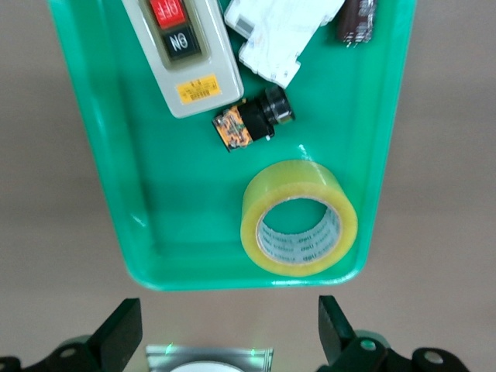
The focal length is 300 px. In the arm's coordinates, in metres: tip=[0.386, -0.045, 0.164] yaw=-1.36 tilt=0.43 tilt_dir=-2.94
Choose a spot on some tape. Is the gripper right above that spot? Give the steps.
Tape: pixel (300, 218)
Spot straight below the gripper: (239, 170)
Gap right in the picture ≈ 0.066 m
Gap up in the picture ≈ -0.061 m
Picture right, in the arm's axes = (cos(yaw), sin(yaw)) = (cos(-1.36), sin(-1.36)) = (0.209, -0.978)
Picture up, in the arm's axes = (-sin(yaw), cos(yaw)) = (0.978, 0.209)
Move = gap right × picture right + gap up × picture up = 0.066 × (0.209, -0.978) + (-0.061) × (0.978, 0.209) = (-0.046, -0.077) m
Goal = tip + move = (0.386, -0.045) + (-0.046, -0.077) = (0.340, -0.122) m
Length of the move = √((-0.046)² + (-0.077)²) = 0.090 m
Lined up (within 0.02 m)? 0.090 ≥ 0.02, so no
